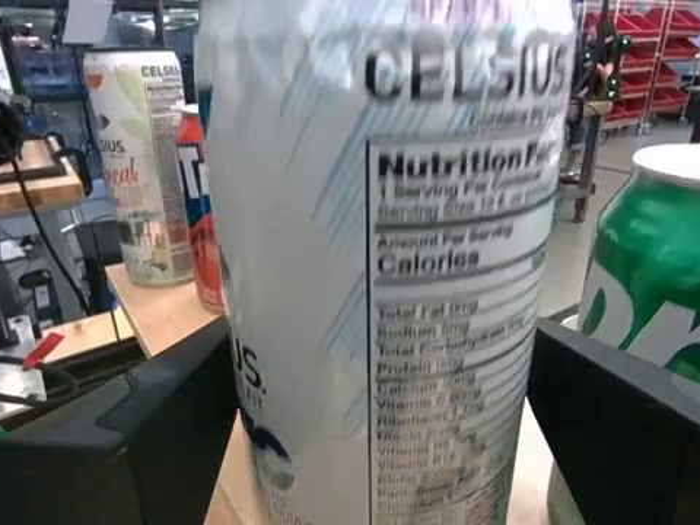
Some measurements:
Input: How far is the red canned beverage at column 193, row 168 in front of your fingers, counting only the gripper's forward direction (cm)? Leave out the unit.
Output: 16.5
Input: Would the gripper have to move left or right to meet the green can at column 697, row 301?
Output: right
Input: How should I move, left or right, to get my gripper in line with the red canned beverage?
Output: left
Input: Is the red canned beverage higher or lower than the gripper's aim point in the wrist camera, and by what distance (cm)? Leave out the unit. Use signs: + is down.
Output: -0.9
